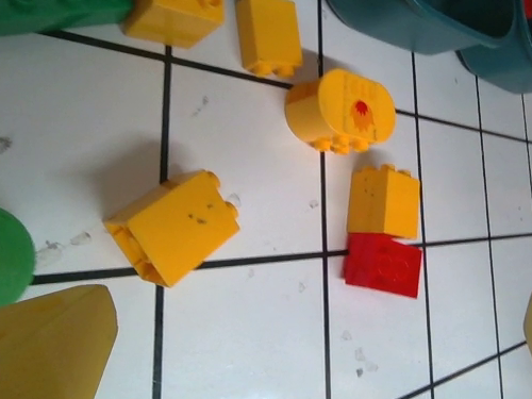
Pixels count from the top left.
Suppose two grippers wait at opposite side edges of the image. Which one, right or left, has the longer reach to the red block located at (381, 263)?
left
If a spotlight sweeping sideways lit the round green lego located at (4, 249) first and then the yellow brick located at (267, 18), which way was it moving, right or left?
right
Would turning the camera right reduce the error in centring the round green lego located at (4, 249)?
no
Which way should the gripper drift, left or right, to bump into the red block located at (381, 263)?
right
